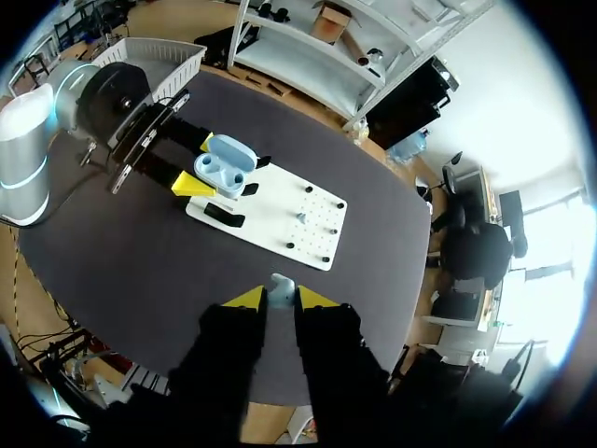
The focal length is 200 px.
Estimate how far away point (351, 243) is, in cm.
42.2
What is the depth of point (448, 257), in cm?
118.5
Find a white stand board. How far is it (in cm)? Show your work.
Pixel: (272, 226)
Edges: (255, 245), (285, 171)
Size in the image = √((285 - 255)² + (245 - 171)²) = 80 px
True size ≈ 15.7 cm
Distance from the camera = focal length · true size / size in the image = 200 · 15.7 / 80 = 39.2 cm
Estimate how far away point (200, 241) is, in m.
0.317
